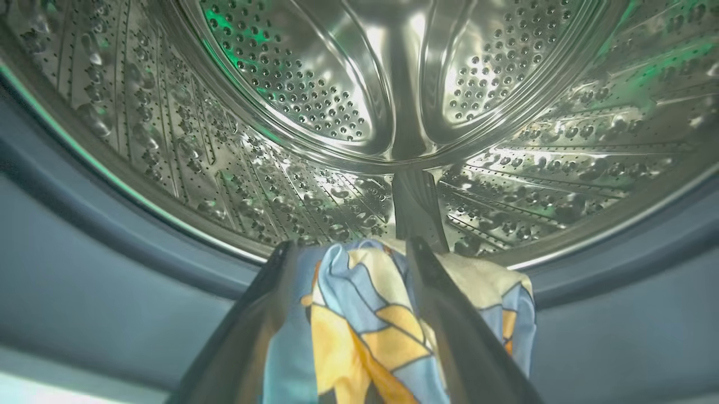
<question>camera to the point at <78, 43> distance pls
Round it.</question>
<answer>19 cm</answer>
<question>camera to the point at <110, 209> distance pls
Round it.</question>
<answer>13 cm</answer>
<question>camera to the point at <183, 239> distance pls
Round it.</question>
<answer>16 cm</answer>
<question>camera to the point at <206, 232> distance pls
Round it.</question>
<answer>17 cm</answer>
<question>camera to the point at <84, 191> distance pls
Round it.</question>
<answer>12 cm</answer>
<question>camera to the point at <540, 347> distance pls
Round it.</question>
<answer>13 cm</answer>
